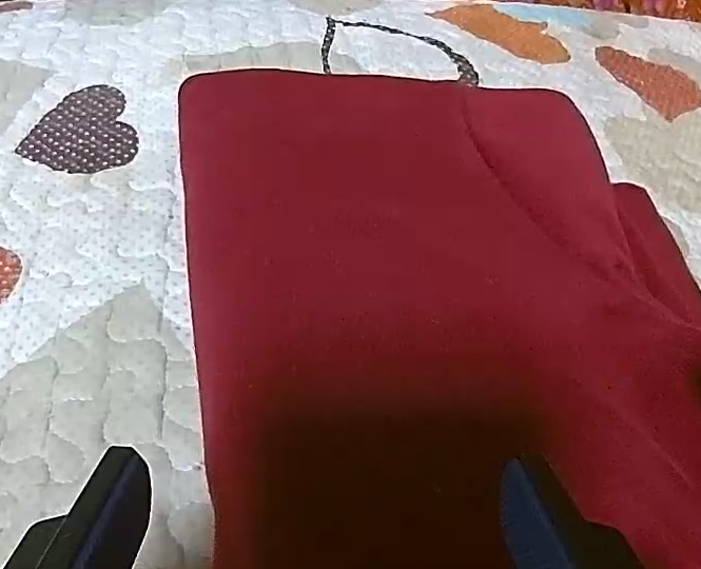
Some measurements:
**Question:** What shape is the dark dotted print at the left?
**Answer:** A heart

**Question:** What distance separates the dark red garment at (x=416, y=377) from the camera (centimeters)?
**Answer:** roughly 17.2 centimetres

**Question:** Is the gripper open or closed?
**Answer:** Open

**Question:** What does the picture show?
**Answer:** A folded dark red piece of fabric lies on a white quilted cover printed with colourful shapes, with two dark gripper fingers at the bottom edge.

